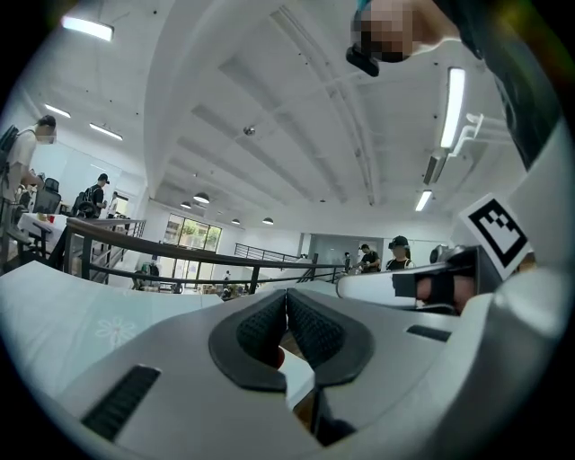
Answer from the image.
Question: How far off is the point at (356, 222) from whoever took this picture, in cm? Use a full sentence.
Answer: The distance from the camera to the point at (356, 222) is 483.8 cm.

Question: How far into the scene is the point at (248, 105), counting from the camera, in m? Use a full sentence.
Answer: The point at (248, 105) lies at roughly 1.990 m from the camera.

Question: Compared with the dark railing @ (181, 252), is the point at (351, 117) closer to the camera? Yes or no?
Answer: No.

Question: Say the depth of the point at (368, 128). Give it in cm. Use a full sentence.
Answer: The z-distance from the camera to the point at (368, 128) is 184.7 cm.

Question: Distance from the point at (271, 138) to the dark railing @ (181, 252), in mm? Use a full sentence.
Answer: The dark railing @ (181, 252) and the point at (271, 138) are 3073 mm apart.

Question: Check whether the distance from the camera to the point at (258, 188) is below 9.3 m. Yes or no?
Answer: Yes.

